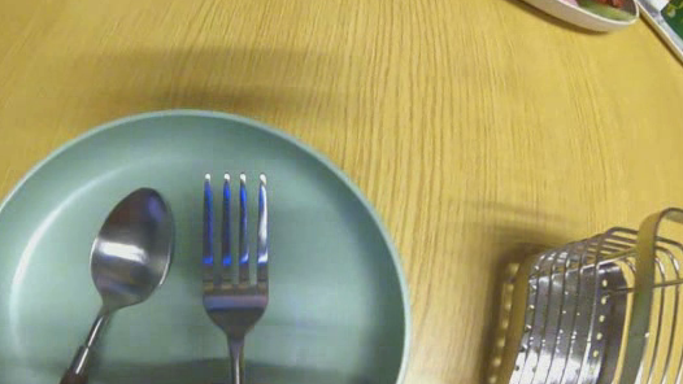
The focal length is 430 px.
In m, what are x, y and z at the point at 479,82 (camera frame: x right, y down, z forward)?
(0.088, -0.078, 0.248)

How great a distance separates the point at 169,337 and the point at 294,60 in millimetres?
182

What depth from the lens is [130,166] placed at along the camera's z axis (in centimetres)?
18.5

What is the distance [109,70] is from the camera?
8.57 inches

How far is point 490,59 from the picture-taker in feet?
0.849

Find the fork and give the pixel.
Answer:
(235, 257)

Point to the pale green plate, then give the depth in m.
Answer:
(338, 354), 0.170 m

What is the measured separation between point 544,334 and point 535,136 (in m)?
0.134

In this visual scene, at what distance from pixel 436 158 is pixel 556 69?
14.4 cm

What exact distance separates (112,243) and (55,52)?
16.8cm

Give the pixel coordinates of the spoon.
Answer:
(111, 289)

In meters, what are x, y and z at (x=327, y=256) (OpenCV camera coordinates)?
(-0.006, 0.032, 0.186)

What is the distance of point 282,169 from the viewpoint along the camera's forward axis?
0.193m

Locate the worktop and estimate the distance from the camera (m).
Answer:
[52,69], 0.214 m

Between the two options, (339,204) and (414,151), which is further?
(414,151)

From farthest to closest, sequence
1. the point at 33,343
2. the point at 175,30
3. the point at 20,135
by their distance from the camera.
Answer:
the point at 175,30
the point at 20,135
the point at 33,343

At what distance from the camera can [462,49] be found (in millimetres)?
258

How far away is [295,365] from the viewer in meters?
0.167

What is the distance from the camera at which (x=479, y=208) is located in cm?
21.3

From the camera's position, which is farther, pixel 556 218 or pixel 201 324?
pixel 556 218

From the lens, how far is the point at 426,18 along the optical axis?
266mm
